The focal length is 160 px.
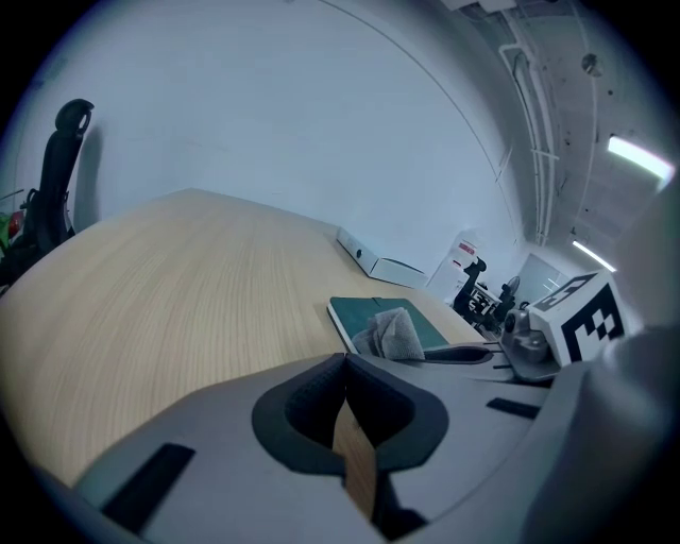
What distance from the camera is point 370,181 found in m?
0.980

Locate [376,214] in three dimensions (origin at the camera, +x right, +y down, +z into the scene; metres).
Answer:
(0.242, -0.439, 1.122)

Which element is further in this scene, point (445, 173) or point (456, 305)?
point (456, 305)

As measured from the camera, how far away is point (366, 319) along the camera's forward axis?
0.764ft

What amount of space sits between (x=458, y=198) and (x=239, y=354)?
2014mm

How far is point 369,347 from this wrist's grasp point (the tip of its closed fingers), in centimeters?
4.1

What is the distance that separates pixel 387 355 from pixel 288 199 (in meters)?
0.947

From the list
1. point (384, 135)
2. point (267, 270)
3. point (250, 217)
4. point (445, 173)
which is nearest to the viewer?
point (267, 270)

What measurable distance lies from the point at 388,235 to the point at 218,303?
1.262 m

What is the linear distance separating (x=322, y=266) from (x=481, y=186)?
7.517ft

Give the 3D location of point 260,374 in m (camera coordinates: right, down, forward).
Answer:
(-0.042, 0.051, 0.069)

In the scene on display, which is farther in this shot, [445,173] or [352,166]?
[445,173]

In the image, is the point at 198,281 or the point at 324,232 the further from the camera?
the point at 324,232

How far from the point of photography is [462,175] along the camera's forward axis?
4.137ft

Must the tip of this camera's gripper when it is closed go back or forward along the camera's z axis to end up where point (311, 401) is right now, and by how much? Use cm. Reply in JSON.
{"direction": "back", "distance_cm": 4.5}

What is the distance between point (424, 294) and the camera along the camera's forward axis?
0.520 m

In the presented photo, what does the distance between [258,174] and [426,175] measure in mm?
1235

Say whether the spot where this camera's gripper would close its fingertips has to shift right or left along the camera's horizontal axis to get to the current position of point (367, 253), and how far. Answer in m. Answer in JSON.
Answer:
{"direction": "right", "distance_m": 0.059}

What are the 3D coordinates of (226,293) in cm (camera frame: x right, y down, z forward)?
(-15.4, 2.6, 18.5)

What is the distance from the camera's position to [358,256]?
1.596 ft

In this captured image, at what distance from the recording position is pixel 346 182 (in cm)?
92.9

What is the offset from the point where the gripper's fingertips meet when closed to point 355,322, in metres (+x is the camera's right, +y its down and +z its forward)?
(0.009, 0.014, 0.107)

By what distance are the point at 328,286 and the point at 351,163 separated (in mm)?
912

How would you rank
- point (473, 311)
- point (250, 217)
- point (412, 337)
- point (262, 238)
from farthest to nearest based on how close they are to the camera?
1. point (473, 311)
2. point (250, 217)
3. point (262, 238)
4. point (412, 337)

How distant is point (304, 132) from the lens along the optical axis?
699 millimetres

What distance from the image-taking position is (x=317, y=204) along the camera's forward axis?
3.051 ft

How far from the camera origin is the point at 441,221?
4.760 ft
